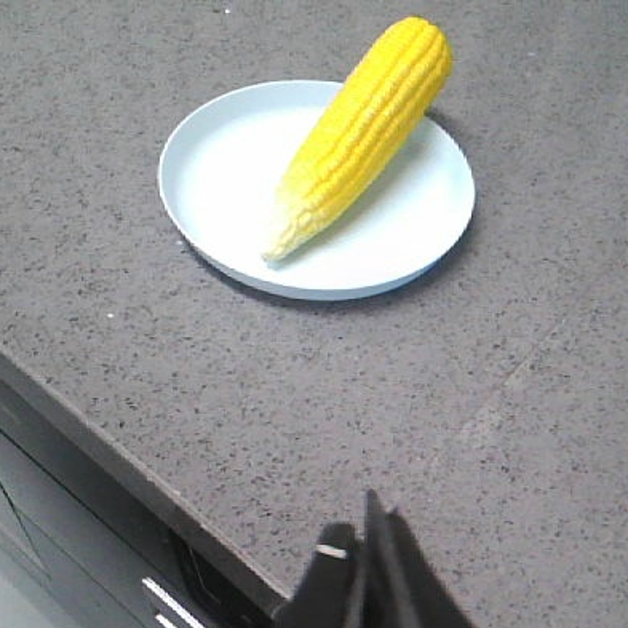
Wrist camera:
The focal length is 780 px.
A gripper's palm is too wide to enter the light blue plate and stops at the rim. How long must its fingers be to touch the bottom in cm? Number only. 1.7
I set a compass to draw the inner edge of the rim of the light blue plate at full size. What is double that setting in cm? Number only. 17.5
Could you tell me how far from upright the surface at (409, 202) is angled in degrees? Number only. 85
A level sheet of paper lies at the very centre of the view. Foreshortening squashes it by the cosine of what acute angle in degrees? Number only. 41
